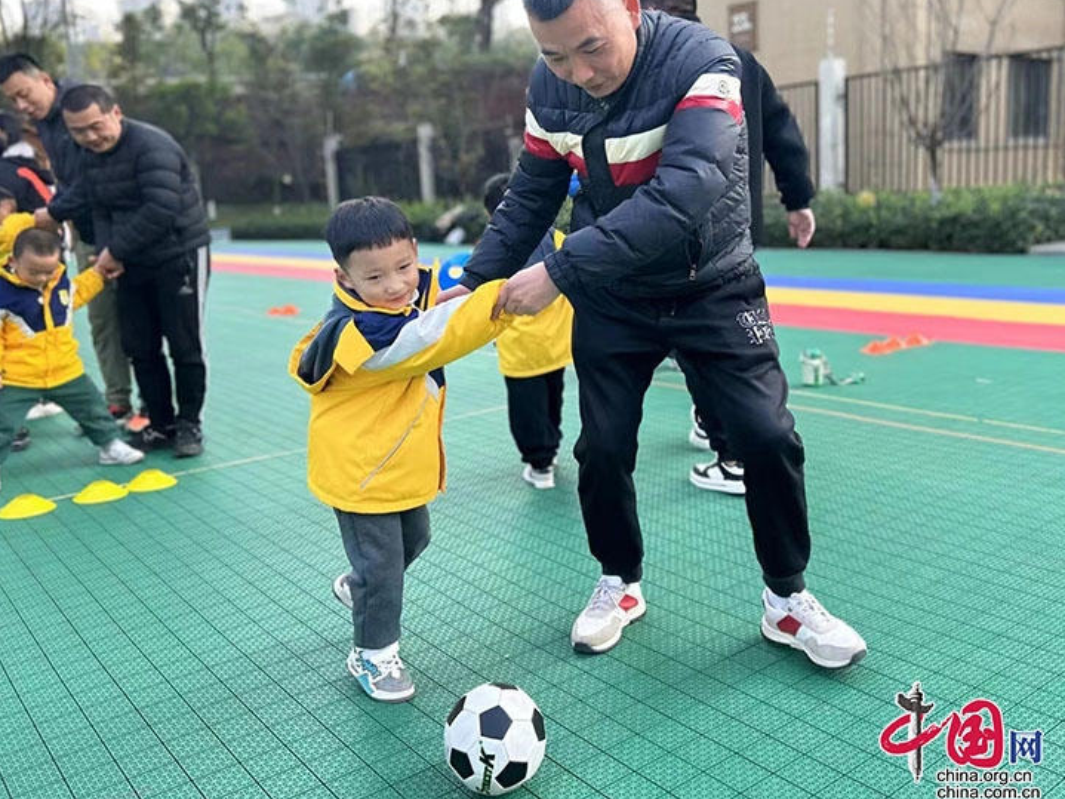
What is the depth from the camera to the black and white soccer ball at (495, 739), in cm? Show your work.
Edge pixels: (497, 682), (497, 796)
Physical span across the line of sight ≈ 23.9 cm
Span in pixels = 796 − 682 = 114 px
Focal length ≈ 1020 px
Depth = focal length × physical span ÷ span in pixels = 1020 × 23.9 ÷ 114 = 213.8 cm
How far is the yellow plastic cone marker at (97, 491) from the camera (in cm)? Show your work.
Edge pixels: (72, 498), (128, 492)
Physical span across the line of sight ≈ 24.9 cm
Span in pixels = √((128 − 72)² + (498 − 492)²) = 56 px
Depth = focal length × physical span ÷ span in pixels = 1020 × 24.9 ÷ 56 = 453.5 cm
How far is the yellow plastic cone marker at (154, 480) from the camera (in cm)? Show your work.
Edge pixels: (125, 487), (177, 480)
Physical span across the line of sight ≈ 23.9 cm
Span in pixels = √((177 − 125)² + (487 − 480)²) = 52 px
Depth = focal length × physical span ÷ span in pixels = 1020 × 23.9 ÷ 52 = 468.8 cm
